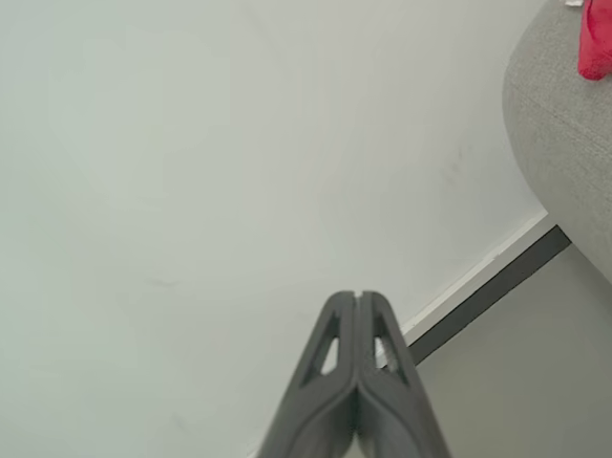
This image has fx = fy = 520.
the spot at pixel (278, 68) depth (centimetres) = 55
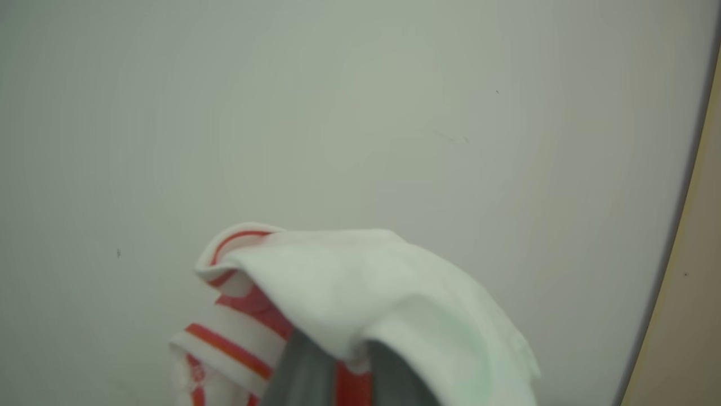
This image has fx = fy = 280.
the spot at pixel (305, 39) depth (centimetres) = 34
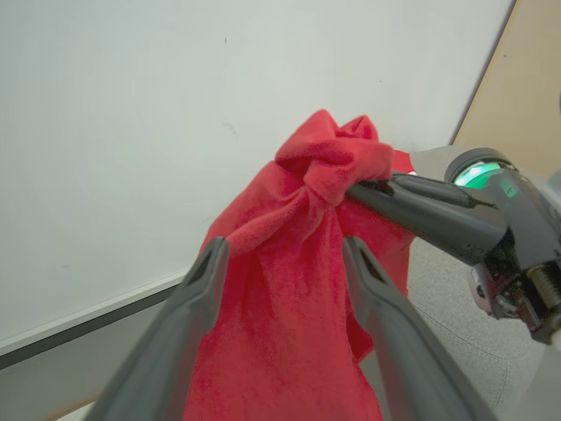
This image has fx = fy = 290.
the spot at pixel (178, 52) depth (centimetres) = 50
